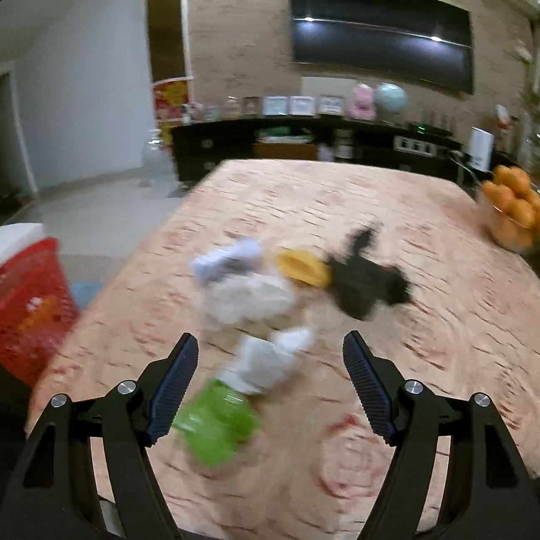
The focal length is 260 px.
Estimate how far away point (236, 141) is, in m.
1.30
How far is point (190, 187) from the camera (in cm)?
156.4
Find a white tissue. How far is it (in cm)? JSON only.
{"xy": [262, 364], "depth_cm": 17.8}
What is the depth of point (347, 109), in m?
1.14
